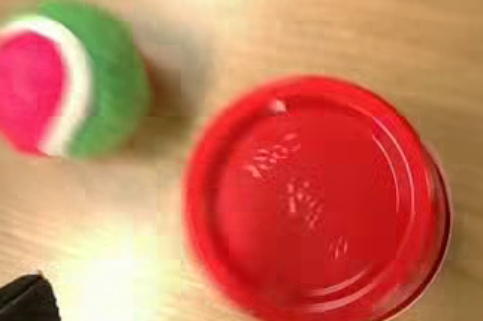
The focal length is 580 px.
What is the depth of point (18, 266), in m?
0.259
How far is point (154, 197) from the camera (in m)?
0.260
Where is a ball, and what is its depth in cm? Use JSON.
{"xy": [60, 78], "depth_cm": 21.3}
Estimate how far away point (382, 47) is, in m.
0.264
